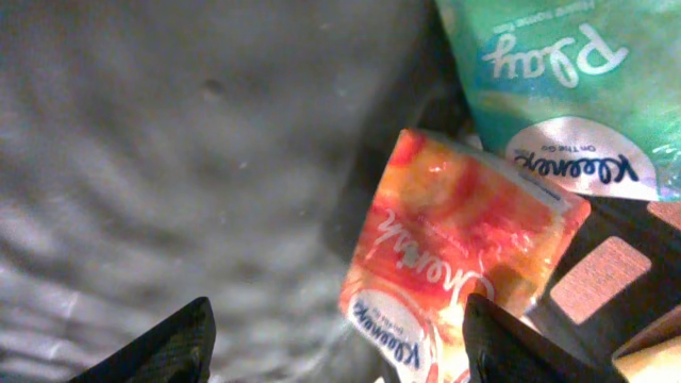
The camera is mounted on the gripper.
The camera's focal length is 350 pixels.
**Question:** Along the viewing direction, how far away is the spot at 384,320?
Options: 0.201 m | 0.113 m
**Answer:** 0.113 m

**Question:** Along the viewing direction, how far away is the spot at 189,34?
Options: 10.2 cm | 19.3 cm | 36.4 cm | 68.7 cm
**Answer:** 10.2 cm

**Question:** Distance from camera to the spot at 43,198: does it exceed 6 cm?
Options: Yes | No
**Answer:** Yes

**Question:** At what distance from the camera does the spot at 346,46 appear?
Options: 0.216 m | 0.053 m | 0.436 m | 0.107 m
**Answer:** 0.107 m

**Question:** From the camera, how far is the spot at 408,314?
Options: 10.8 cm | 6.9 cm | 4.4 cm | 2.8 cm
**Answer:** 10.8 cm

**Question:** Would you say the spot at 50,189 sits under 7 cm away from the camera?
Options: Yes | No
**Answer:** No

